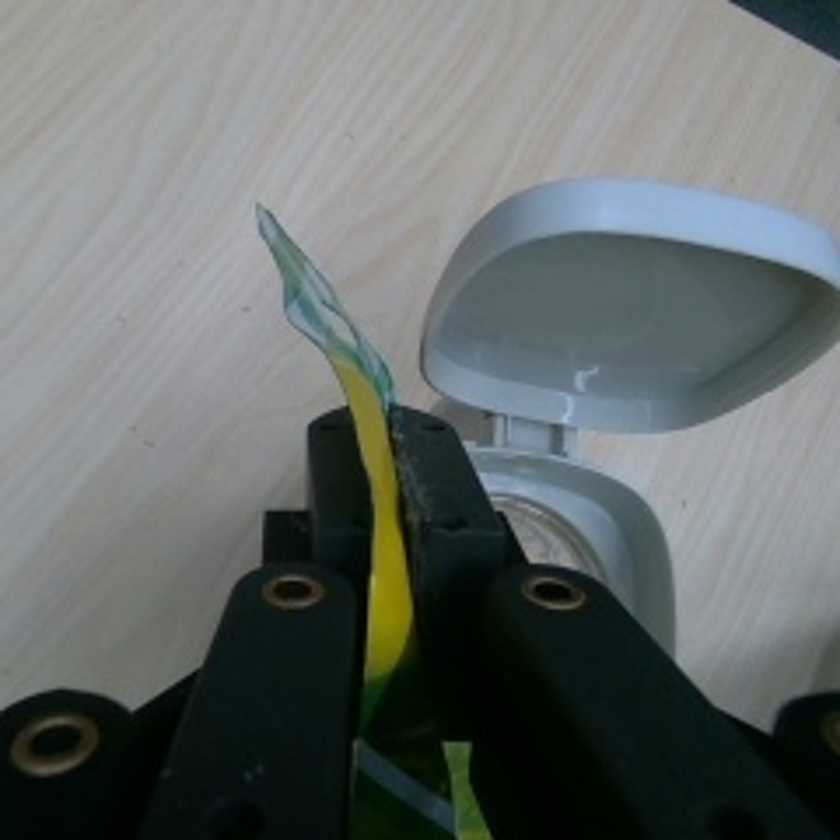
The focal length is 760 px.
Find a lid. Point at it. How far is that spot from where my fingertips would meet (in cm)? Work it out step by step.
Where the fingertips would meet: pixel (373, 470), depth ≈ 11.4 cm
Lid: pixel (638, 299), depth ≈ 15.3 cm
Forward = object depth − fingertip depth = 15.3 − 11.4 = 3.9 cm
Right of the fingertips ≈ 5.7 cm
Down from the fingertips ≈ -3.2 cm
Total distance = √(forward² + right² + down²) = √(3.9² + 5.7² + (-3.2)²) = 7.6 cm
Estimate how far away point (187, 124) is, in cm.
33.6
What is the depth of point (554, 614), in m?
0.070
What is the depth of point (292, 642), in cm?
6.5
